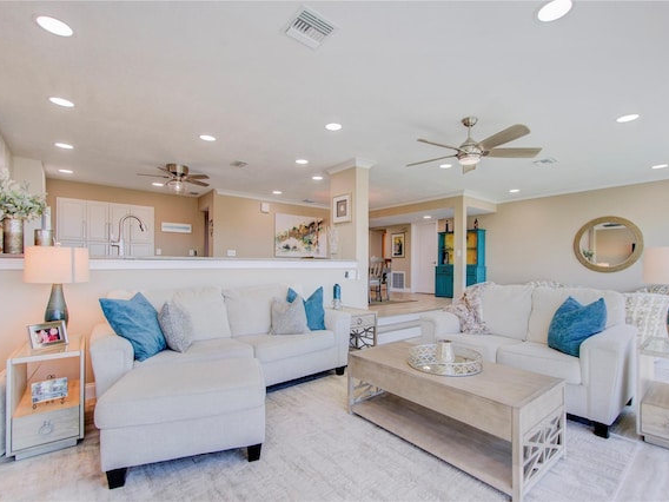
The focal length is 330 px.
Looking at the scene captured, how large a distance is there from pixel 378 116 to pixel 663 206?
5.57 meters

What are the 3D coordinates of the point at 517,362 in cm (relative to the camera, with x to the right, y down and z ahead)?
(143, 87, 254)

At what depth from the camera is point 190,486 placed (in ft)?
5.64

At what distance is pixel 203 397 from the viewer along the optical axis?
1.81 m

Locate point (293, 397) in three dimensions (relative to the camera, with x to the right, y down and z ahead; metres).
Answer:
(-0.34, 1.23, 2.79)

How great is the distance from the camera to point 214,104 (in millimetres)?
3045

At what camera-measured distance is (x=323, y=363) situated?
3.16 m

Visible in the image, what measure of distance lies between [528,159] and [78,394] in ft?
18.0

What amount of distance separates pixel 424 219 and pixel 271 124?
256 inches

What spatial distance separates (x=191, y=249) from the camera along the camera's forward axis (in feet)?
24.3

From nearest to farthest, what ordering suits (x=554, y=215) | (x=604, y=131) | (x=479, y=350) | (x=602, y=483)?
1. (x=602, y=483)
2. (x=479, y=350)
3. (x=604, y=131)
4. (x=554, y=215)

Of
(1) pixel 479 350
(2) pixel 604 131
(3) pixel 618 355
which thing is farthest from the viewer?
(2) pixel 604 131

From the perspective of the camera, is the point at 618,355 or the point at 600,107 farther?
the point at 600,107

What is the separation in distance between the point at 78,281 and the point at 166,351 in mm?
775

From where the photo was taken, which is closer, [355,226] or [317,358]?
[317,358]

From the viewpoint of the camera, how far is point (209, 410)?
1817mm

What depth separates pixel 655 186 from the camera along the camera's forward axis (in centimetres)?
551

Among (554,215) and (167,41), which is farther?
(554,215)

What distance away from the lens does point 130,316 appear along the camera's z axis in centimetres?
241

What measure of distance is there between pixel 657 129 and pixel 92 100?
5.58 metres

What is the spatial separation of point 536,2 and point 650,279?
79.3 inches

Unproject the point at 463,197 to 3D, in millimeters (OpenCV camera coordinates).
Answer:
(2630, -1089, 6685)

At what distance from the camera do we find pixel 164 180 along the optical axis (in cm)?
601
